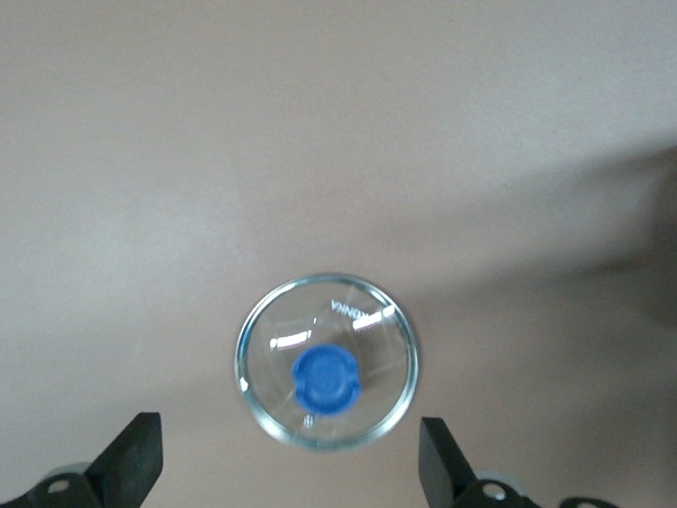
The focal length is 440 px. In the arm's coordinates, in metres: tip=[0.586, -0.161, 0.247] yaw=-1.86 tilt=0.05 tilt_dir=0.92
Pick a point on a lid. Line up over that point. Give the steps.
Lid: pixel (327, 362)
Going straight down, the gripper lands at: (320, 322)
Offset right in the picture ~ 0.007 m
Offset up in the picture ~ -0.026 m
Picture right, in the arm's axes = (cos(yaw), sin(yaw)) = (cos(-1.86), sin(-1.86)) = (-0.285, -0.958)
Picture up, in the arm's axes = (-sin(yaw), cos(yaw)) = (0.958, -0.285)
Move = offset right * picture right + offset up * picture up = 0.007 * (-0.285, -0.958) + (-0.026) * (0.958, -0.285) = (-0.027, 0.001) m
Target = tip + move = (0.586, -0.161) + (-0.027, 0.001) = (0.559, -0.160) m
Length of the move = sqrt((-0.027)**2 + 0.001**2) = 0.027 m
Lined up before moving (within 0.02 m)? 0.027 >= 0.02, so no
